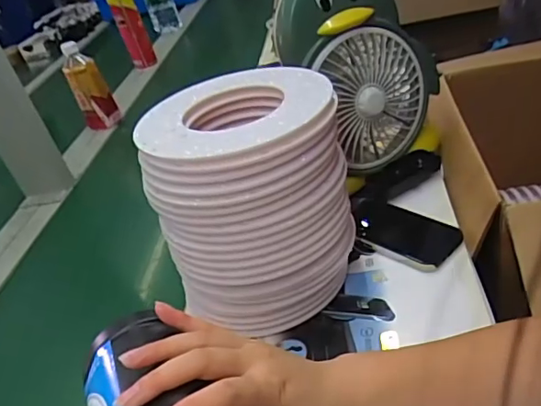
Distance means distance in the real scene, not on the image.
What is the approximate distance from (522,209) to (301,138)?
258 millimetres

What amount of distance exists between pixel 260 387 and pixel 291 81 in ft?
1.113

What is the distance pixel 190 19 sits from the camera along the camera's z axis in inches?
77.64

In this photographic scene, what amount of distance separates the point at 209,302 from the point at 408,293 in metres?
0.212

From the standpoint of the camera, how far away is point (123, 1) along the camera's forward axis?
57.19 inches

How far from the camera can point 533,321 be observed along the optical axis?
1.388ft

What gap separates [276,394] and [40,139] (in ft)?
2.647

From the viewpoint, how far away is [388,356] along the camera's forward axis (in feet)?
1.326

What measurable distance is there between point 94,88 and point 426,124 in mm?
731

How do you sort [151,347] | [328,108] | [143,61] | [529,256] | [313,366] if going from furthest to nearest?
[143,61] → [529,256] → [328,108] → [313,366] → [151,347]

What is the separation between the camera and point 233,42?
208.2 cm

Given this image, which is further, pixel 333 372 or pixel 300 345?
pixel 300 345

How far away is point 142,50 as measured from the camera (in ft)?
5.034

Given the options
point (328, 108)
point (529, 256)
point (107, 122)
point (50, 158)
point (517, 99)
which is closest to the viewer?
point (328, 108)

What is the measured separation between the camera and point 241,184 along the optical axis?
472 millimetres

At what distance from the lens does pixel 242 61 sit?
2030mm

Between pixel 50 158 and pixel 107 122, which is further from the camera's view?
pixel 107 122

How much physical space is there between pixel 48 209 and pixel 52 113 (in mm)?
977

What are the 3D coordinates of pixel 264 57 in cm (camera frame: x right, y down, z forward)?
(-1.2, -37.3, 140.1)

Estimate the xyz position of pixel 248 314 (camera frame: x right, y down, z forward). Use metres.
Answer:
(-0.022, 0.116, 0.561)

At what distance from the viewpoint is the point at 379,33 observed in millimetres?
698

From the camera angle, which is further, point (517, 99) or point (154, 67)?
point (154, 67)

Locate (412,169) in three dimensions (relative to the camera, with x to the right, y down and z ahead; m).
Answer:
(0.207, -0.049, 0.762)
